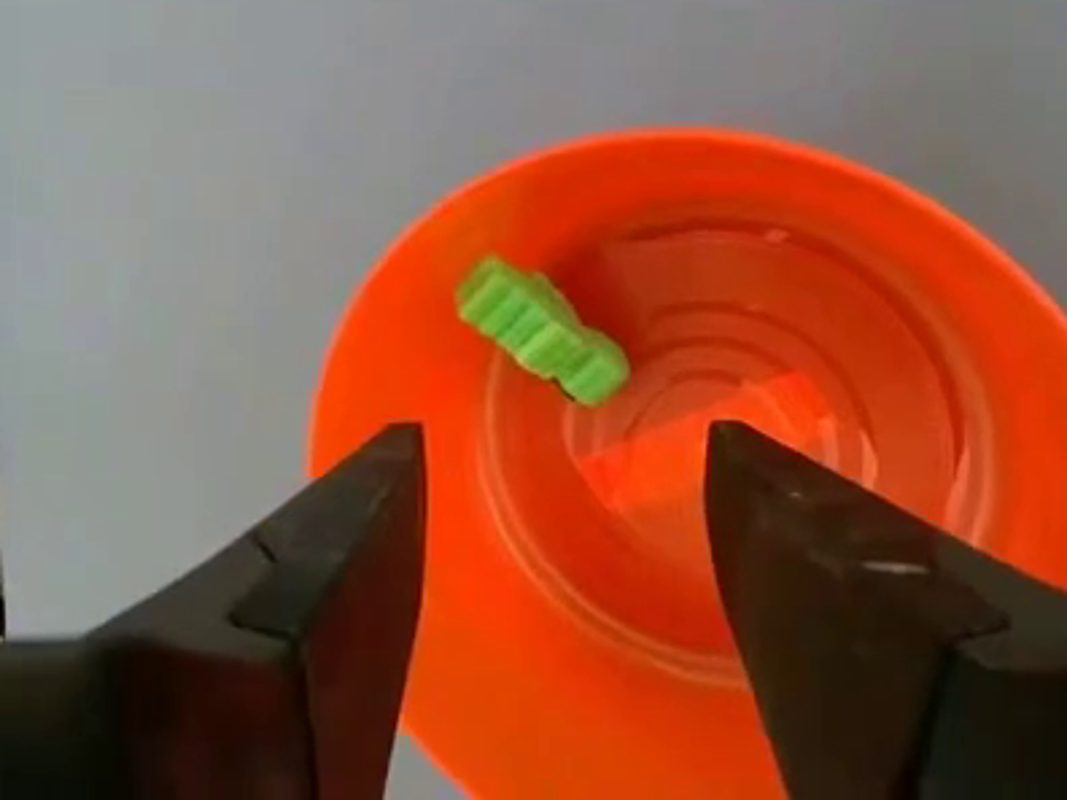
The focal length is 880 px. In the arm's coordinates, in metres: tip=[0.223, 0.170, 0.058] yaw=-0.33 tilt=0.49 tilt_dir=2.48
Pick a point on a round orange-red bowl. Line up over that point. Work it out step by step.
Round orange-red bowl: pixel (645, 515)
Going straight down, the gripper lands at: (687, 359)
Offset right in the picture ≈ -0.008 m
Offset up in the picture ≈ -0.033 m
Picture right, in the arm's axes = (cos(yaw), sin(yaw)) = (cos(-0.33), sin(-0.33)) = (0.946, -0.324)
Picture up, in the arm's axes = (-sin(yaw), cos(yaw)) = (0.324, 0.946)
Move = offset right · picture right + offset up · picture up = -0.008 · (0.946, -0.324) + (-0.033) · (0.324, 0.946) = (-0.018, -0.029) m
Goal = tip + move = (0.223, 0.170) + (-0.018, -0.029) = (0.205, 0.141) m
Length of the move = √((-0.018)² + (-0.029)²) = 0.034 m
Lined up before moving (within 0.02 m)? 0.034 ≥ 0.02, so no
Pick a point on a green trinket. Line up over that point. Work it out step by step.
Green trinket: pixel (542, 335)
Going straight down, the gripper lands at: (687, 359)
Offset right in the picture ≈ -0.018 m
Offset up in the picture ≈ 0.007 m
Picture right, in the arm's axes = (cos(yaw), sin(yaw)) = (cos(-0.33), sin(-0.33)) = (0.946, -0.324)
Picture up, in the arm's axes = (-sin(yaw), cos(yaw)) = (0.324, 0.946)
Move = offset right · picture right + offset up · picture up = -0.018 · (0.946, -0.324) + 0.007 · (0.324, 0.946) = (-0.015, 0.012) m
Goal = tip + move = (0.223, 0.170) + (-0.015, 0.012) = (0.208, 0.182) m
Length of the move = √((-0.015)² + 0.012²) = 0.019 m
Lined up before moving (within 0.02 m)? 0.019 < 0.02, so yes
